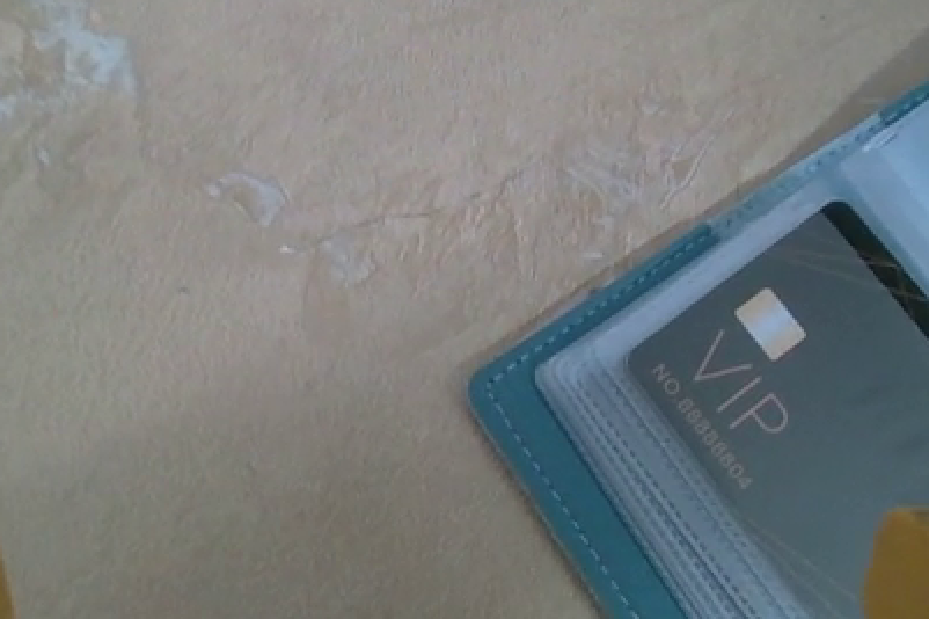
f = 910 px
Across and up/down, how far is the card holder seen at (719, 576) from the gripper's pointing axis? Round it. Go 5 centimeters to the right and 5 centimeters down.
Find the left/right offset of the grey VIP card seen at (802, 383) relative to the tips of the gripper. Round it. 7 centimeters to the right.
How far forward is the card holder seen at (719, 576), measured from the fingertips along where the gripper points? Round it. Close to 4 centimeters.
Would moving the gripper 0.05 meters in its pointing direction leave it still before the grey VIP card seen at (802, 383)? yes
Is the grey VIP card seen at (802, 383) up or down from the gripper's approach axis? Move down.
